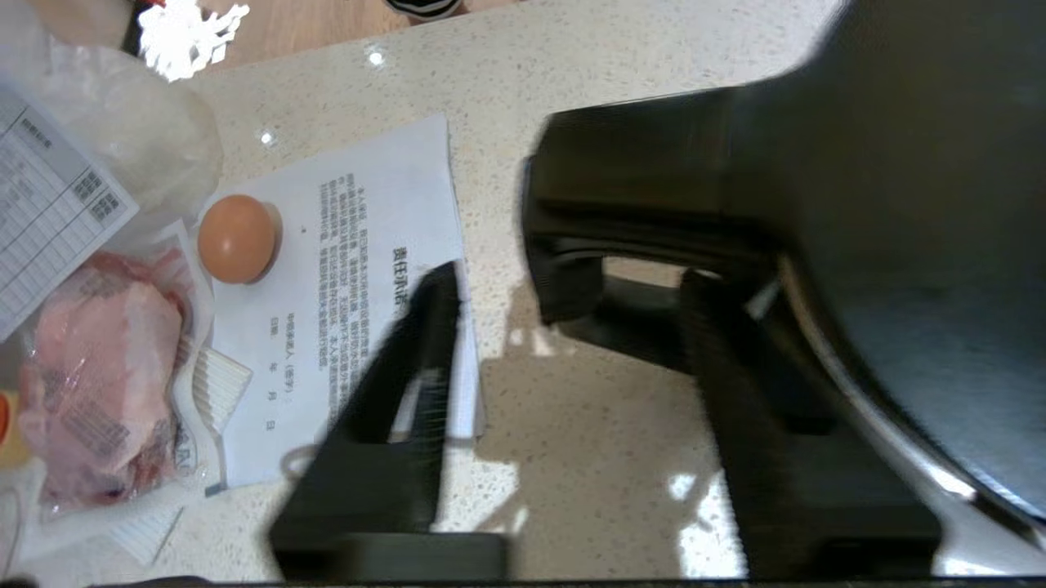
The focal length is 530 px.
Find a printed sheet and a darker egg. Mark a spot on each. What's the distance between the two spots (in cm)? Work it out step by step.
Printed sheet: pixel (368, 244), depth ≈ 33.4 cm
Darker egg: pixel (236, 238), depth ≈ 32.9 cm
Offset in the image plane ≈ 8.1 cm
Depth offset = 33.4 - 32.9 = 0.5 cm
Total distance = sqrt(offset in the image plane^2 + depth offset^2) = sqrt(8.1^2 + 0.5^2) = 8.1 cm
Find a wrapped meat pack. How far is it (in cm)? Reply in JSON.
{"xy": [99, 383], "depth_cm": 31.2}
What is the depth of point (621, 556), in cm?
24.3
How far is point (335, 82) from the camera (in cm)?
39.0
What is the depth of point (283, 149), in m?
0.384
